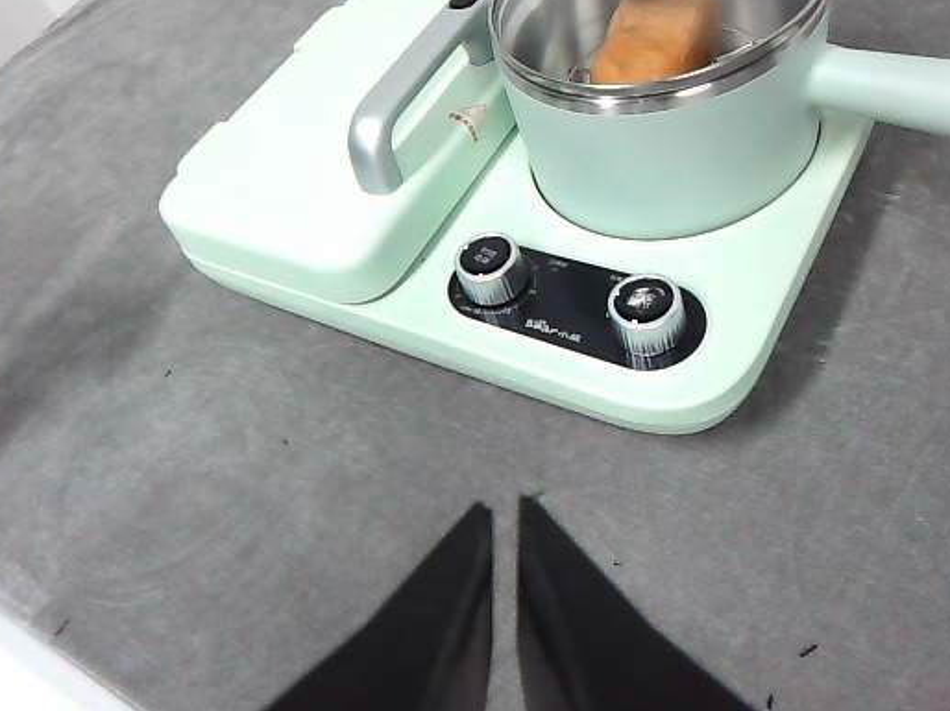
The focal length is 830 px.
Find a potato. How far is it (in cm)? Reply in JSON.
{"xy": [653, 39], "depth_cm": 37.6}
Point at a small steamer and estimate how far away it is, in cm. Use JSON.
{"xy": [662, 148], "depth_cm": 36.5}
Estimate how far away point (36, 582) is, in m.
0.45
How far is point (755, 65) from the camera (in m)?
0.34
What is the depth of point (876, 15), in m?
0.55
